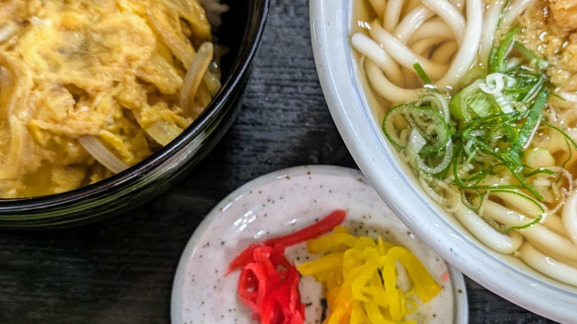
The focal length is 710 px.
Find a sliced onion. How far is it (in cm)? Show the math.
Pixel: (195, 76)
Endpoints: (182, 108), (209, 42)
Size in the image = √((209 − 182)² + (108 − 42)²) = 71 px
True size ≈ 2.0 cm
Distance from the camera = focal length × true size / size in the image = 710 × 2.0 / 71 = 20.0 cm
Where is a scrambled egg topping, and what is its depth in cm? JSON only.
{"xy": [27, 47], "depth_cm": 18.1}
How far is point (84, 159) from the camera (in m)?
0.193
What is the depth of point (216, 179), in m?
0.222
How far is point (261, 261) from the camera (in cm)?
20.7
